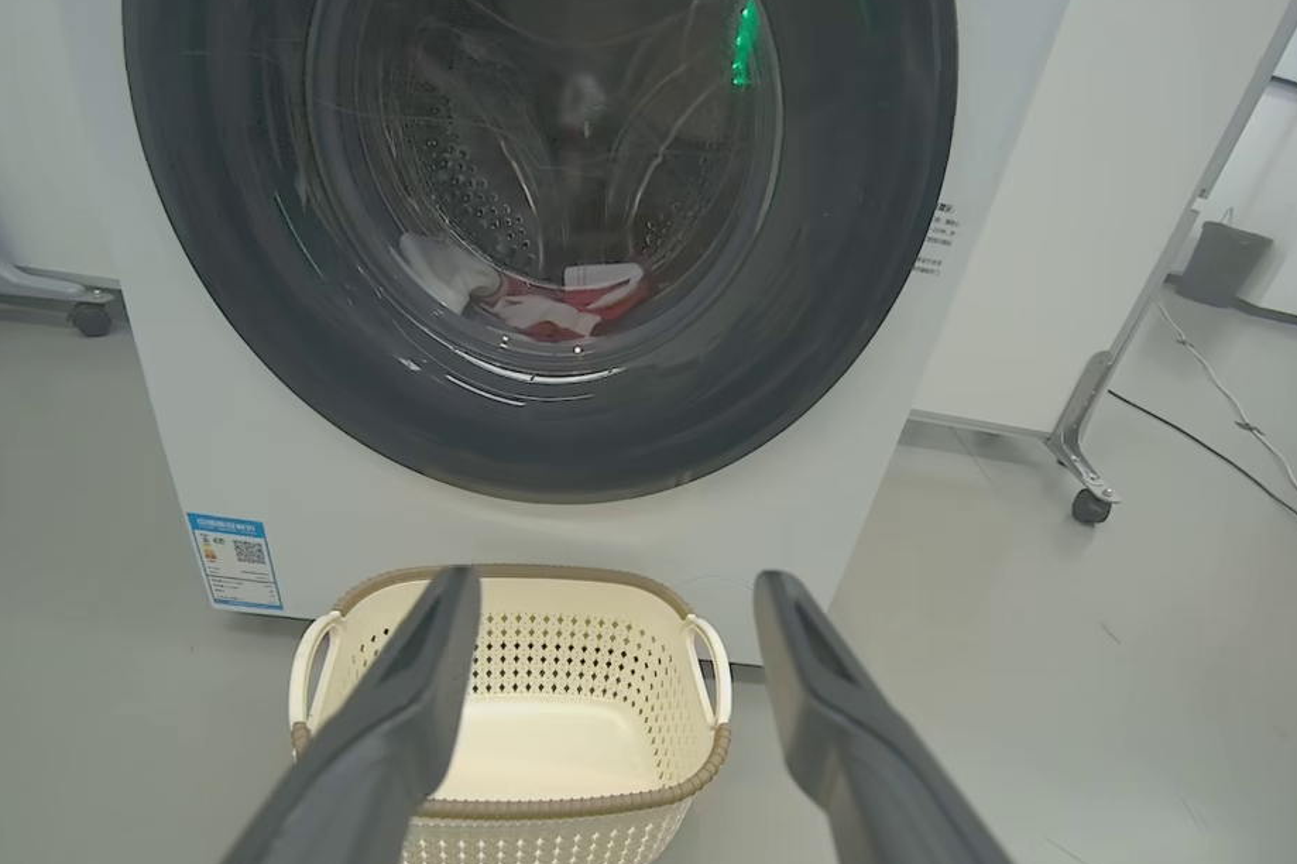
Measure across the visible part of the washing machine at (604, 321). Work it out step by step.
Actual size: about 55.2 cm
Endpoints: (131, 321), (940, 321)
Apparent size = 940 - 131 = 809 px
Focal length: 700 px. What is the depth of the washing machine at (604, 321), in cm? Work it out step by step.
Distance from the camera = focal length * actual size / apparent size = 700 * 55.2 / 809 = 47.8 cm
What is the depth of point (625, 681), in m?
0.596
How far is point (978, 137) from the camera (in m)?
0.398
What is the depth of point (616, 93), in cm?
46.2
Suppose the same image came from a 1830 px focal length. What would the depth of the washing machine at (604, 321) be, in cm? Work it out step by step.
Distance from the camera = focal length * actual size / apparent size = 1830 * 55.2 / 809 = 124.9 cm
